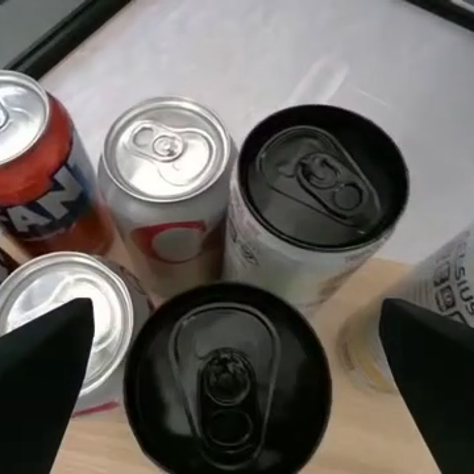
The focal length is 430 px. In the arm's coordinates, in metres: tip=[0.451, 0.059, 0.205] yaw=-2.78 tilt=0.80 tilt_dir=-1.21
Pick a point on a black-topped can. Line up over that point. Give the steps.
Black-topped can: at (224, 382)
Where the gripper would land: (230, 326)
Offset right in the image ≈ -0.003 m
Offset up in the image ≈ -0.015 m
Image right, in the arm's axes = (cos(yaw), sin(yaw)) = (cos(-2.78), sin(-2.78)) = (-0.935, -0.354)
Image up, in the arm's axes = (-sin(yaw), cos(yaw)) = (0.354, -0.935)
Move = offset right × image right + offset up × image up = -0.003 × (-0.935, -0.354) + (-0.015) × (0.354, -0.935) = (-0.003, 0.015) m
Target = tip + move = (0.451, 0.059) + (-0.003, 0.015) = (0.448, 0.074) m
Length of the move = √((-0.003)² + 0.015²) = 0.015 m
Lined up before the move (within 0.02 m)? 0.015 < 0.02, so yes
